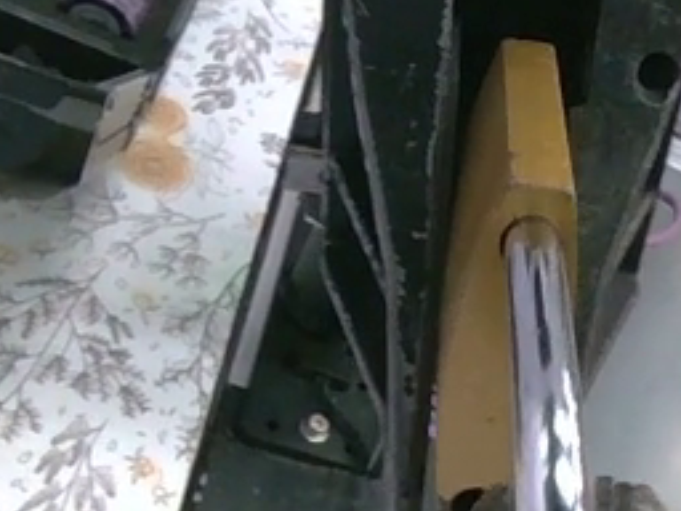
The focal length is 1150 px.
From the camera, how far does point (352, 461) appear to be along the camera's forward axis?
0.575 meters

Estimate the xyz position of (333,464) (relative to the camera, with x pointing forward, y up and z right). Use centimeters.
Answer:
(57.2, -10.3, -0.2)

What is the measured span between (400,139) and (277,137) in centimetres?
53.0

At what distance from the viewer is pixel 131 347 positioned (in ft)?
1.925

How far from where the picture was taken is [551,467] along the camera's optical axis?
0.384 ft

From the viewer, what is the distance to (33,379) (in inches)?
22.04

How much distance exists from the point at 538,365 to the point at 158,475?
44.0 cm

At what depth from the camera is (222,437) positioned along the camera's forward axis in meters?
0.568

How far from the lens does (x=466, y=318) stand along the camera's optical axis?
6.32 inches

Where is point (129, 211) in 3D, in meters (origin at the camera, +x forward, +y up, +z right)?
(0.643, 0.021, -0.106)

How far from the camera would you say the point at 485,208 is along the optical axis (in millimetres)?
159

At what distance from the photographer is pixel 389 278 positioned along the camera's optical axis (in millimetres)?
193

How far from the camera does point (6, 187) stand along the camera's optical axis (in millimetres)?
447

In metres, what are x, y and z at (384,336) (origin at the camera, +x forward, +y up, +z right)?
(0.223, -0.016, 0.009)
